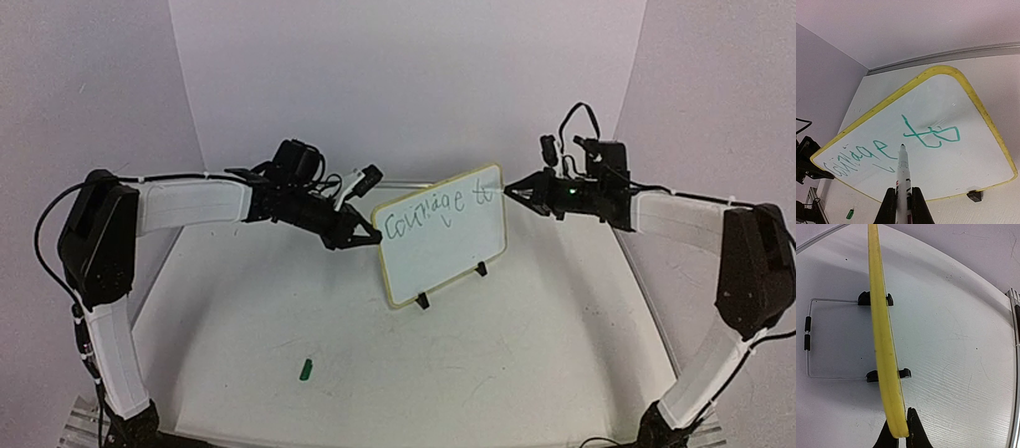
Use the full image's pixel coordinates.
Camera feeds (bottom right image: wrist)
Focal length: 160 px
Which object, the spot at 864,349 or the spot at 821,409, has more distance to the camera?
The spot at 864,349 is farther.
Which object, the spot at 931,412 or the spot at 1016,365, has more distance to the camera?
The spot at 1016,365 is farther.
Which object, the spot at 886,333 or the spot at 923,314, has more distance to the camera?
The spot at 923,314 is farther.
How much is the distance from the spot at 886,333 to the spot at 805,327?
They're about 26.5 cm apart.
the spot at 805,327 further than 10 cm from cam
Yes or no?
Yes.
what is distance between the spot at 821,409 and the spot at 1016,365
Around 49.6 cm.
